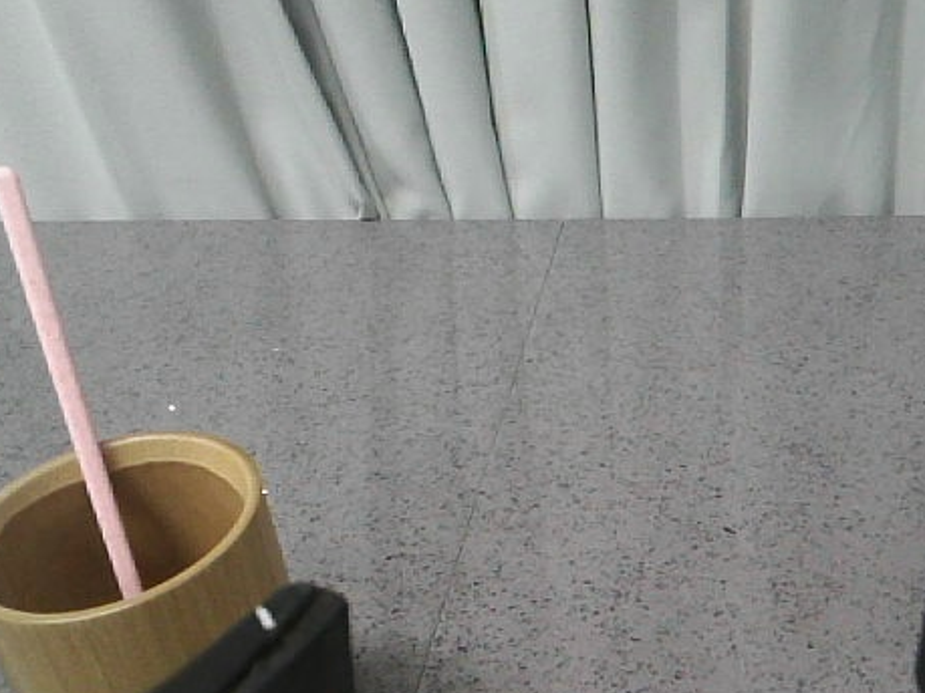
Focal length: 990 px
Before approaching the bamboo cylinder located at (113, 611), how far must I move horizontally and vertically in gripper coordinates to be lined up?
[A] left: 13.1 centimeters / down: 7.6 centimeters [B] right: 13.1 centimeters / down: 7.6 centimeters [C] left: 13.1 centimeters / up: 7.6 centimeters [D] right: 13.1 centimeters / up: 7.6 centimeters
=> A
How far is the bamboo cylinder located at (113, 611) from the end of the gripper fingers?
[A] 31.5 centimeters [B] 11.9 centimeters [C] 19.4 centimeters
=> C
